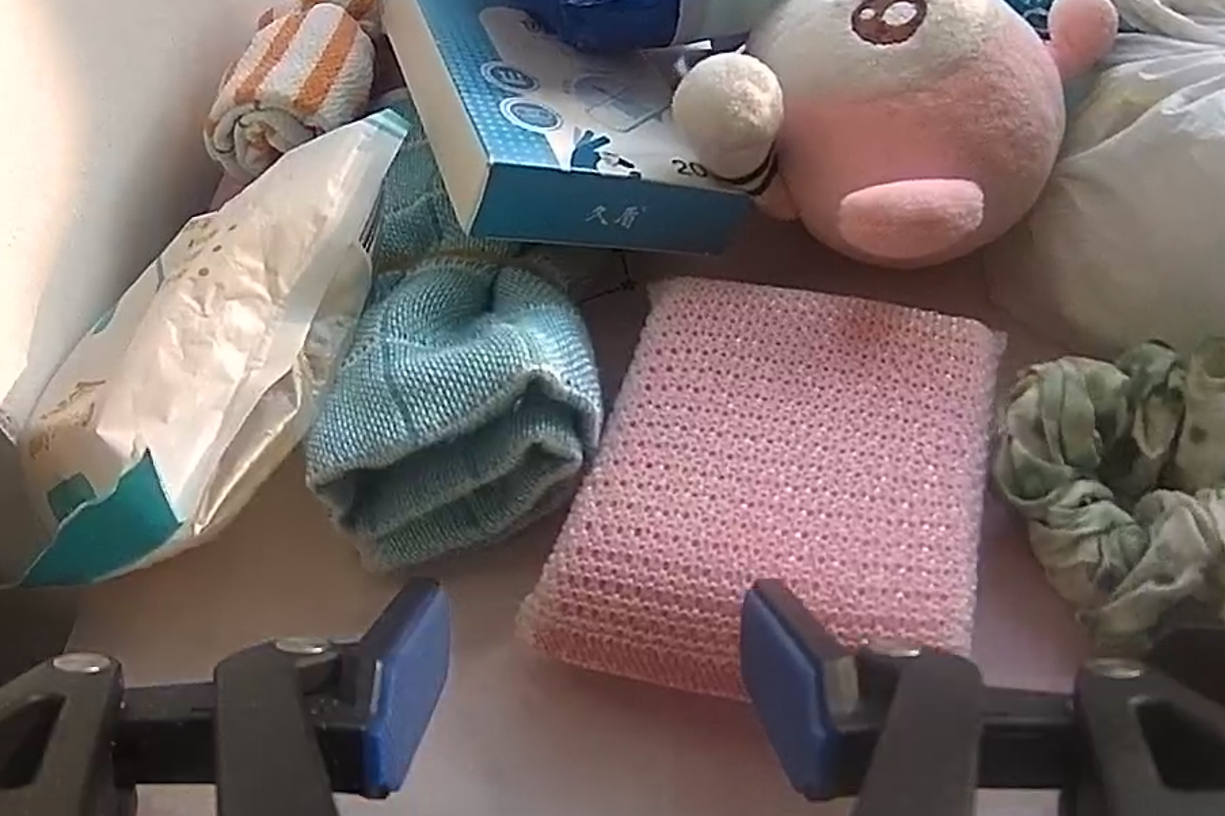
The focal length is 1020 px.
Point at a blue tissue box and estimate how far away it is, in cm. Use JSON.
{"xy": [552, 140], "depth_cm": 22.4}
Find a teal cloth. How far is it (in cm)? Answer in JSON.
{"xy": [453, 427], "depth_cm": 19.1}
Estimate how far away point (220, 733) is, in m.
0.082
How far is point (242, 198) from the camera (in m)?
0.216
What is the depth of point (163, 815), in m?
0.175
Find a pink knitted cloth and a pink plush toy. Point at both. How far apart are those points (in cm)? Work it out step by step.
Pink knitted cloth: at (786, 434), depth ≈ 19.2 cm
Pink plush toy: at (898, 91), depth ≈ 21.7 cm
Gap across the image ≈ 8.2 cm
Depth gap = 21.7 − 19.2 = 2.5 cm
Straight-line distance = √(gap across the image² + depth gap²) = √(8.2² + 2.5²) = 8.6 cm
